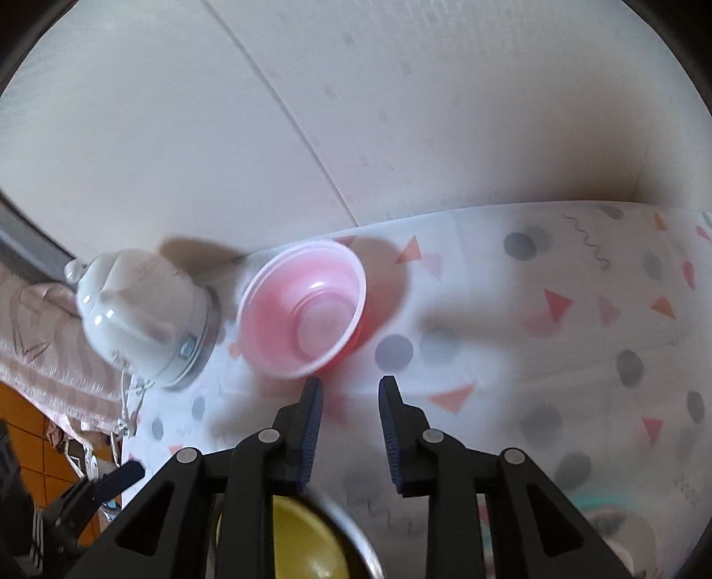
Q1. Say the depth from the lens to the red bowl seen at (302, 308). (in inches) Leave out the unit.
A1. 10.1

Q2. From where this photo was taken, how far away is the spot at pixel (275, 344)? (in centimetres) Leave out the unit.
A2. 23.0

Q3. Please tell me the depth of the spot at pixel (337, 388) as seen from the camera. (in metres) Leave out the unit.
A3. 0.229

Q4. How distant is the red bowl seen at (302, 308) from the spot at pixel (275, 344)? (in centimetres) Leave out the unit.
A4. 4.6

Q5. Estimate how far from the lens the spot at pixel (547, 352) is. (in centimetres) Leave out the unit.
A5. 17.3

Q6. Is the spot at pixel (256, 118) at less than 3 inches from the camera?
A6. no

